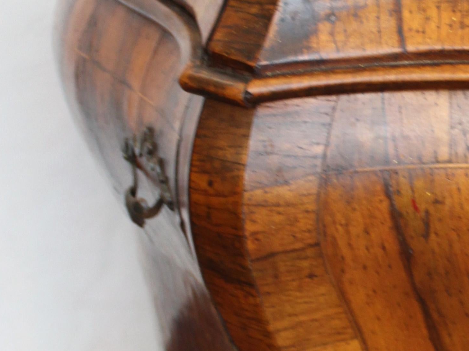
| point-to-point distance the spot at pixel 294,176–the spot at pixel 333,34 (meters) | 0.11 |
| the ornate metal hardware at pixel 153,173 depth (meters) | 1.54 |
| range to the spot at pixel 294,176 (meters) | 1.38 |
| depth of the spot at pixel 333,34 (meters) | 1.36 |
| Euclidean the spot at pixel 403,93–the ornate metal hardware at pixel 153,173 (meters) | 0.27 |
